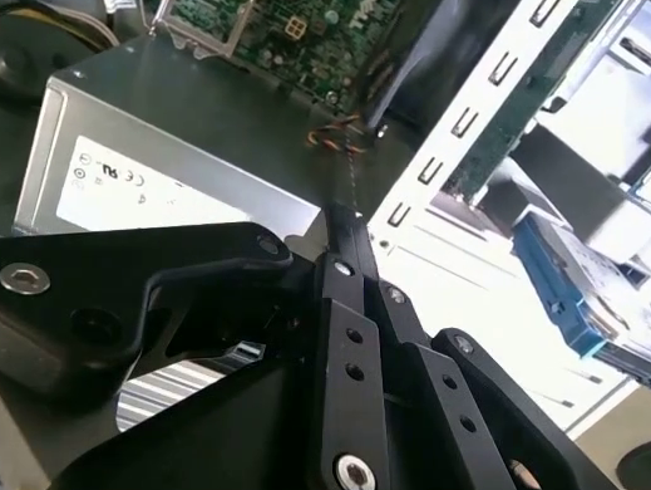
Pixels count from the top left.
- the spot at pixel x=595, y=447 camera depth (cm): 178.1
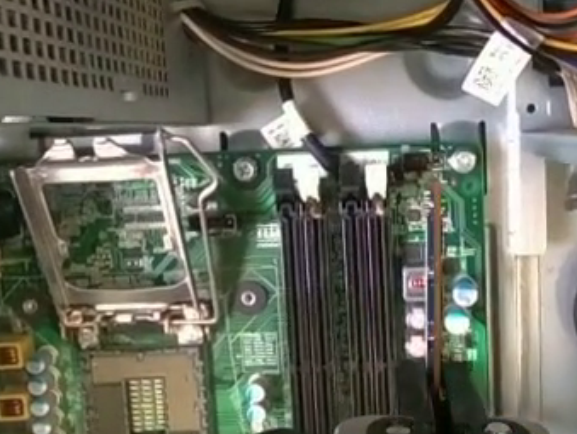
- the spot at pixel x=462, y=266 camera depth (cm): 22.0
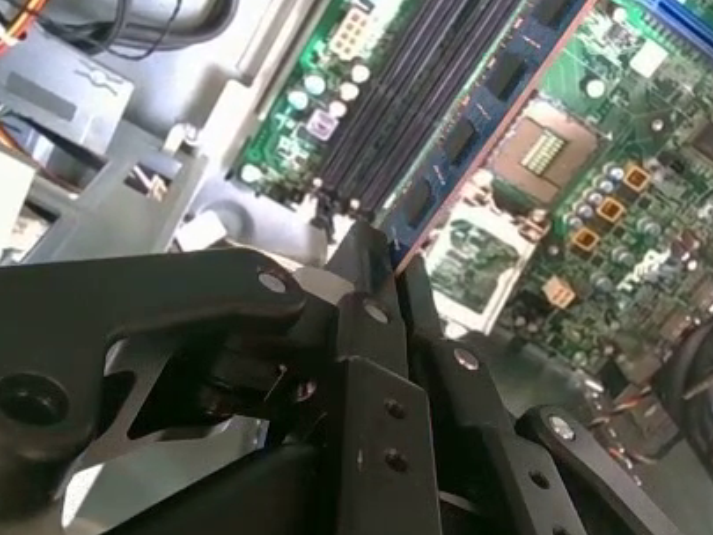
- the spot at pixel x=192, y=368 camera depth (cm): 10.4
